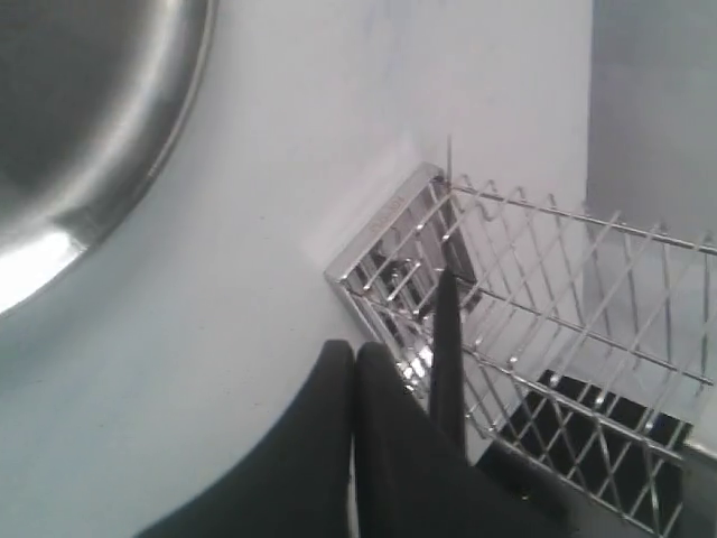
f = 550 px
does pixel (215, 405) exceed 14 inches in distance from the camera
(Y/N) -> N
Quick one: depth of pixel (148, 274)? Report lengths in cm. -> 23.5 centimetres
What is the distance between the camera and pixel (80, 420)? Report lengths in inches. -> 9.1 inches
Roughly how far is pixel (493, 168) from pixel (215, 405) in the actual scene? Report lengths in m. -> 0.255 metres
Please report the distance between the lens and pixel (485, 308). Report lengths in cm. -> 45.1 centimetres
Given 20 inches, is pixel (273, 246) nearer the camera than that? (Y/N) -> Y
